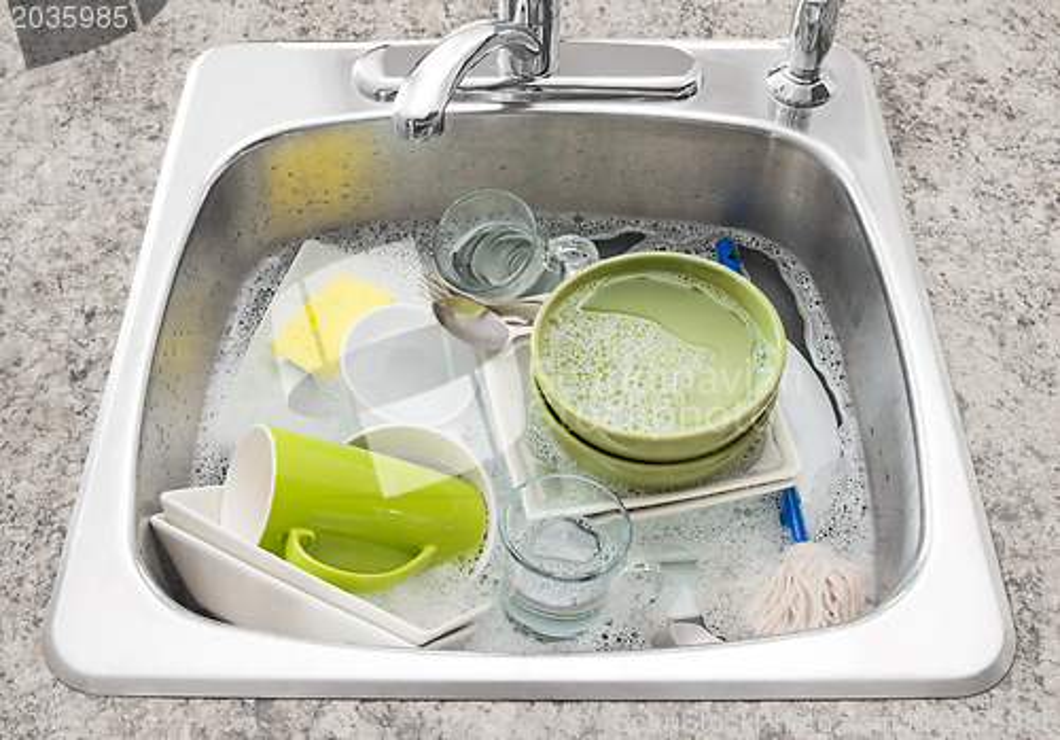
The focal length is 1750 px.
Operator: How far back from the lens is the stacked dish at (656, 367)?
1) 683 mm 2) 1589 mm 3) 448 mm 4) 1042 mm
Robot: 4
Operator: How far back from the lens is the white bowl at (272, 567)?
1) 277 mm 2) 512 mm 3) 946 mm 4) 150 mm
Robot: 3
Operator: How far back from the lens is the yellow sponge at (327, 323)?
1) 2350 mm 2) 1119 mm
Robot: 2
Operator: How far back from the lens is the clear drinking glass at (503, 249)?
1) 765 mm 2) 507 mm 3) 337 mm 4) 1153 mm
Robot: 4
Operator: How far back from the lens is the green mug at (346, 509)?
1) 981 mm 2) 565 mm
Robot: 1
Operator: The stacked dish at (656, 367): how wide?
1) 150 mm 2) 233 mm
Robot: 1
